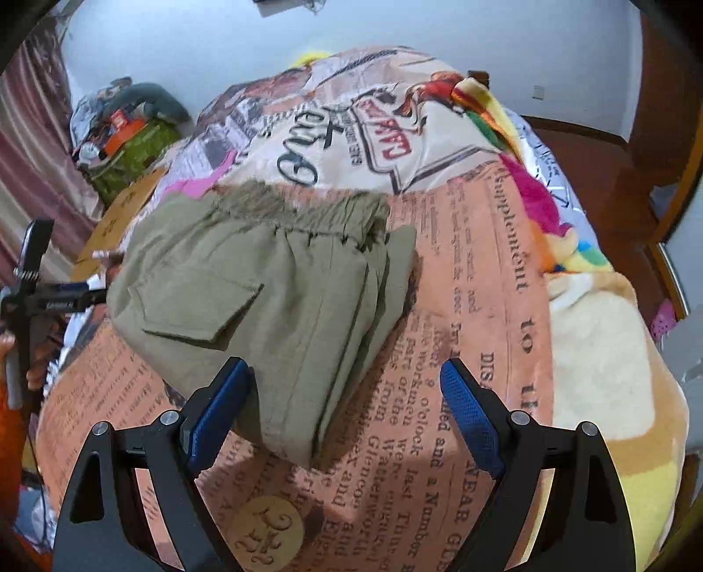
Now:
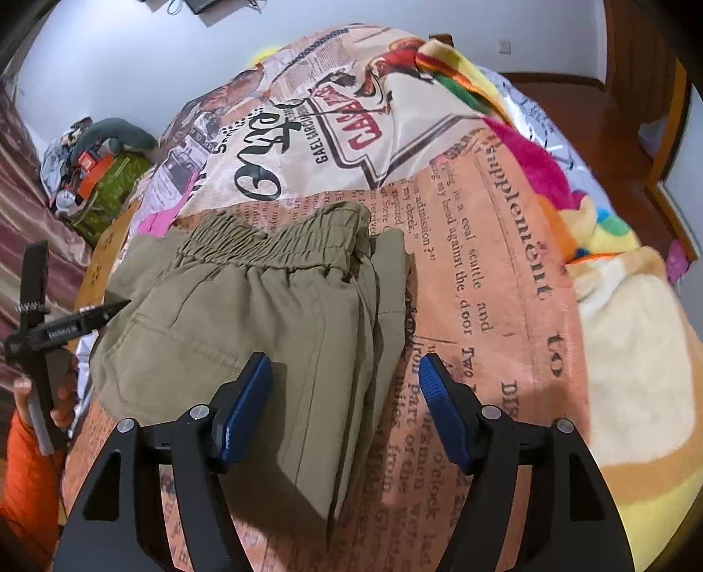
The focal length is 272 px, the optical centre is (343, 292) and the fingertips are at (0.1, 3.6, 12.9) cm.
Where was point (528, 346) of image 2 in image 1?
[505, 327]
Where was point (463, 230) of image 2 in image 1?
[465, 236]
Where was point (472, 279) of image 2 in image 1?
[466, 273]
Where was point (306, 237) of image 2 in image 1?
[331, 213]
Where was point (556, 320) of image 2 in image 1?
[529, 310]
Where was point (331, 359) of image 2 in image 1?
[336, 302]
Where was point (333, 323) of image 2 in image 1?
[342, 277]
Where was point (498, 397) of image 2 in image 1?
[477, 363]
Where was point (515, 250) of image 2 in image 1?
[504, 255]
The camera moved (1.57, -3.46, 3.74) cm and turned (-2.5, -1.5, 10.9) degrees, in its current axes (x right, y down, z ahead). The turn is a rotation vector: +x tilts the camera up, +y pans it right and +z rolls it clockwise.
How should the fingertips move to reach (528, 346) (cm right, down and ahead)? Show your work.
Same point in image 1: (505, 327)
Lens distortion: too large to triangulate
Depth by eye: about 12.1 cm
Right of the camera: about 10.1 cm
Down from the camera: about 2.9 cm
From the fingertips = (right, down, depth) - fingertips = (10.1, 2.9, 12.1) - (0.1, 3.6, 12.9) = (10.0, -0.7, -0.8) cm
Would closing now pinch that exact spot? no
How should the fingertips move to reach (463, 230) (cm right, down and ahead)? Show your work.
Same point in image 1: (465, 236)
Lens distortion: too large to triangulate
Depth by eye: about 18.1 cm
Right of the camera: about 8.8 cm
Down from the camera: about -4.5 cm
From the fingertips = (right, down, depth) - fingertips = (8.8, -4.5, 18.1) - (0.1, 3.6, 12.9) = (8.7, -8.1, 5.2) cm
Would closing now pinch that exact spot? no
